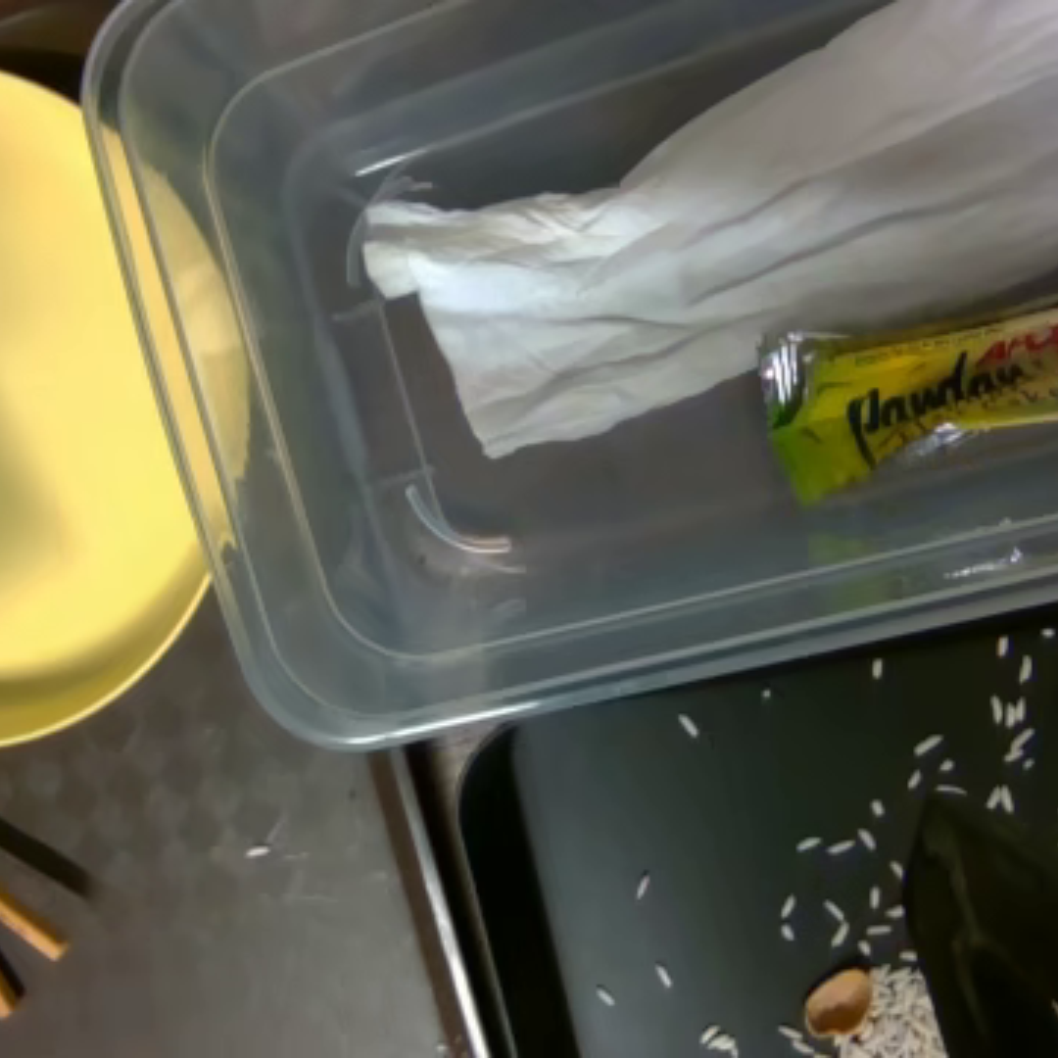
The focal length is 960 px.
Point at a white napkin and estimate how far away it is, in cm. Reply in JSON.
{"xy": [991, 130], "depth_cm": 21.1}
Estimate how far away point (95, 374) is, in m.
0.270
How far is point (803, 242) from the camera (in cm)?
21.9
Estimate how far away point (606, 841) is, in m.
0.262
